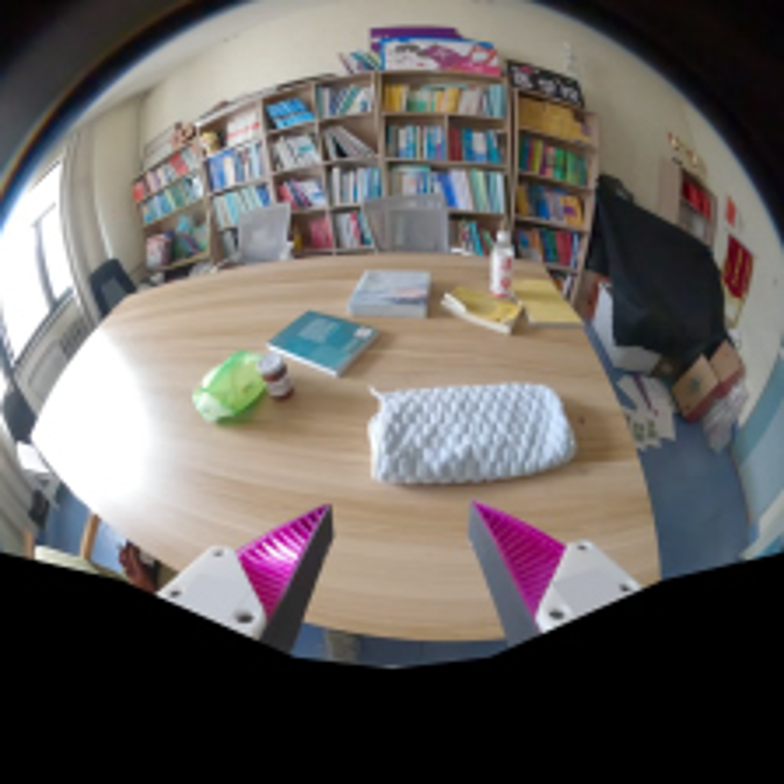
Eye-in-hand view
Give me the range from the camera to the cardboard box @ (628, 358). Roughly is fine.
It's about 155 cm away.

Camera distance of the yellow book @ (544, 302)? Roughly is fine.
Roughly 82 cm.

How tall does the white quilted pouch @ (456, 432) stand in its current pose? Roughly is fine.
It's 5 cm tall.

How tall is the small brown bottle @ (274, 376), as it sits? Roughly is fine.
It stands 9 cm high.

